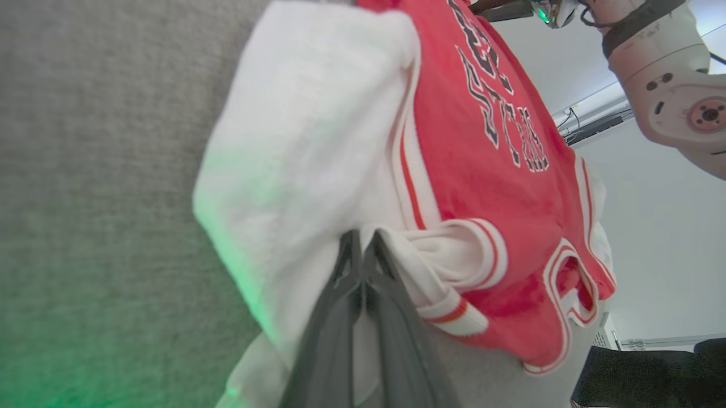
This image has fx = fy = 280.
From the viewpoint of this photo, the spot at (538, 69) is 868 mm away.
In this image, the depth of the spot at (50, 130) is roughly 48 mm.
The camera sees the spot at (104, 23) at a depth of 57 mm.
